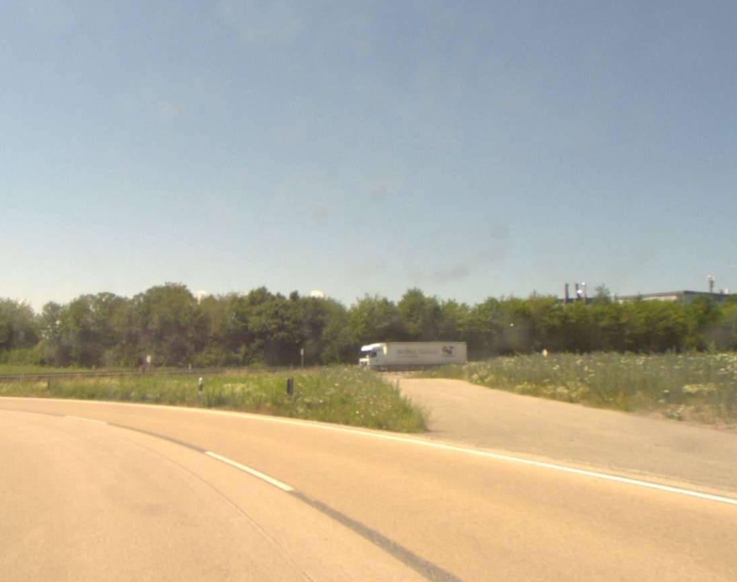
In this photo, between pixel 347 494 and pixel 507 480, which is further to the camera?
pixel 507 480

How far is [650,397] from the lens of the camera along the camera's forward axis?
64.2ft

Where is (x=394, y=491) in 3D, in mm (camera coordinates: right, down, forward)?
(284, 2641, 8214)

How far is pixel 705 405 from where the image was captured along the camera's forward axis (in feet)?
53.4

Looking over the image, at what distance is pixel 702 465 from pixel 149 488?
814 cm

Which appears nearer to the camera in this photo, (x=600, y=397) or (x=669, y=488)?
(x=669, y=488)

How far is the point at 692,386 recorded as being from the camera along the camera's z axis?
19.1m

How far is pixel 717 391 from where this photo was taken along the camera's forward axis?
62.6 ft

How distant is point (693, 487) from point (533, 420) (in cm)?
882

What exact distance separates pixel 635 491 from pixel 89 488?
713 cm

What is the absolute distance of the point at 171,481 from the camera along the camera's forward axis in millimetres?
8511

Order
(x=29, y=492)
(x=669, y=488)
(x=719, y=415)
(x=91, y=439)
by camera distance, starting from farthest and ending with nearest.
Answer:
(x=719, y=415), (x=91, y=439), (x=669, y=488), (x=29, y=492)

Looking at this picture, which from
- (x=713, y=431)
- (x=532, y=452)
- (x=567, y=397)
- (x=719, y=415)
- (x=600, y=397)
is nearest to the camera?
(x=532, y=452)

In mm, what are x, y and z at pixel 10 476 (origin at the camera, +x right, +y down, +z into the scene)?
(-6059, 3084, 8925)

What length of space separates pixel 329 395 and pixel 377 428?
274 inches

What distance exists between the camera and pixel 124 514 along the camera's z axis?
6564mm

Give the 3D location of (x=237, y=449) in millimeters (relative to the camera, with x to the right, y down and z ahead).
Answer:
(-2659, 3186, 11951)

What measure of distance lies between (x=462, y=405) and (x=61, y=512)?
17.6 metres

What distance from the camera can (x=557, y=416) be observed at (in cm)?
1870

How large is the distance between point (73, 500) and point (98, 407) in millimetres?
17682

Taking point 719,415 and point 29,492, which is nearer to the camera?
point 29,492

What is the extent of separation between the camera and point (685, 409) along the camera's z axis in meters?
18.8

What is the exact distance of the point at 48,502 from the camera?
704 cm
